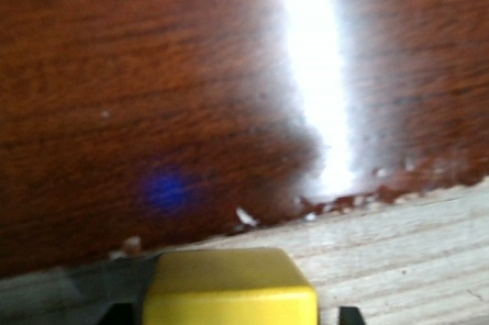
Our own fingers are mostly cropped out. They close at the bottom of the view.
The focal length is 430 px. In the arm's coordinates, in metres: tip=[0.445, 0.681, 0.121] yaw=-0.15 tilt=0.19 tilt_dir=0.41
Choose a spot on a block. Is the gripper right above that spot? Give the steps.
Block: at (232, 315)
Where the gripper would land: (239, 323)
Gap right in the picture ~ -0.006 m
Gap up in the picture ~ 0.022 m
Picture right, in the arm's axes = (cos(yaw), sin(yaw)) = (cos(-0.15), sin(-0.15)) = (0.989, -0.149)
Picture up, in the arm's axes = (-sin(yaw), cos(yaw)) = (0.149, 0.989)
Move = gap right * picture right + gap up * picture up = -0.006 * (0.989, -0.149) + 0.022 * (0.149, 0.989) = (-0.003, 0.023) m
New position = tip + move = (0.445, 0.681) + (-0.003, 0.023) = (0.442, 0.704) m
Distance to move = sqrt((-0.003)**2 + 0.023**2) = 0.023 m
Lined up (within 0.02 m)? 0.023 >= 0.02, so no
